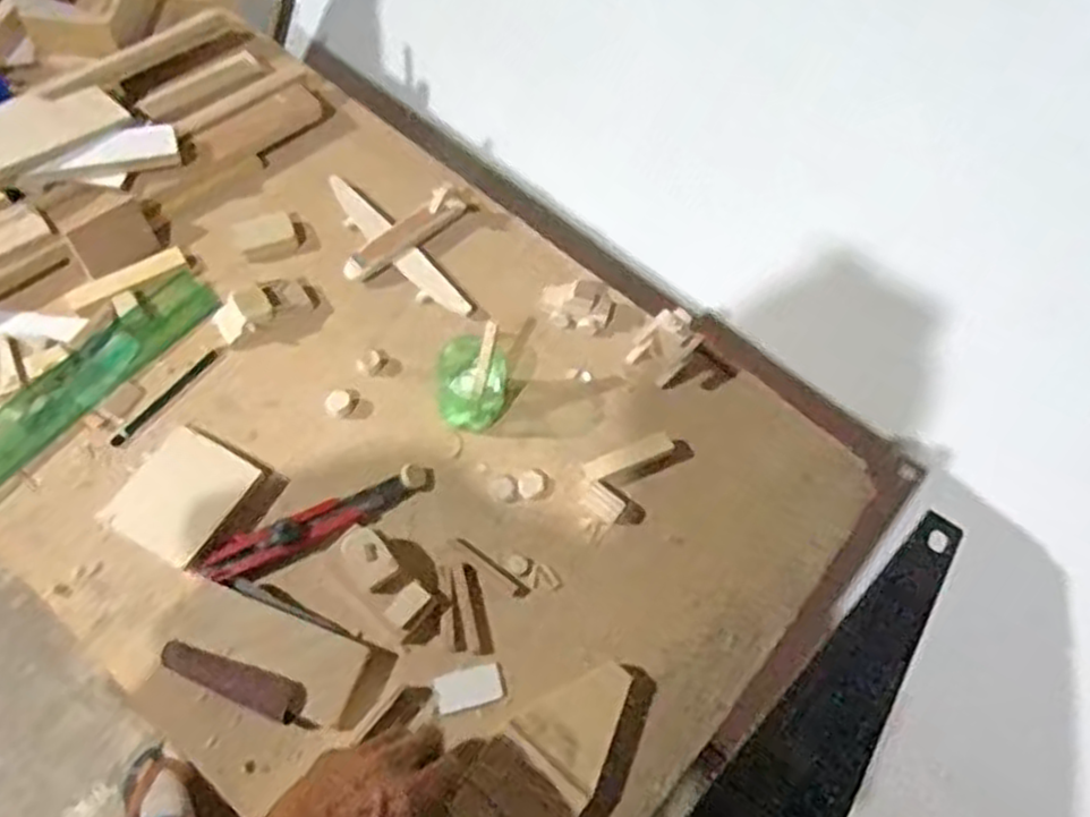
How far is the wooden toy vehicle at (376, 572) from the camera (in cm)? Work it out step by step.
Edges: (342, 536), (419, 623)
Physical size across the view ≈ 9.0 cm
Apparent size = √((419 - 342)² + (623 - 536)²) = 116 px
Focal length ≈ 830 px
Depth = focal length × physical size / apparent size = 830 × 9.0 / 116 = 64.4 cm
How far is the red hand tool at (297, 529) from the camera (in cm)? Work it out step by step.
Edges: (198, 572), (425, 484)
Physical size across the view ≈ 19.5 cm
Apparent size = √((425 - 198)² + (572 - 484)²) = 243 px
Depth = focal length × physical size / apparent size = 830 × 19.5 / 243 = 66.6 cm
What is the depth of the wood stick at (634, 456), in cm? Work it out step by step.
Edges: (583, 476), (674, 441)
Physical size across the view ≈ 8.3 cm
Apparent size = √((674 - 583)² + (476 - 441)²) = 97 px
Depth = focal length × physical size / apparent size = 830 × 8.3 / 97 = 71.0 cm
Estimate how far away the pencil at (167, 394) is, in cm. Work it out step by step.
Edges: (111, 445), (219, 350)
Physical size across the view ≈ 12.4 cm
Apparent size = √((219 - 111)² + (445 - 350)²) = 144 px
Depth = focal length × physical size / apparent size = 830 × 12.4 / 144 = 71.5 cm
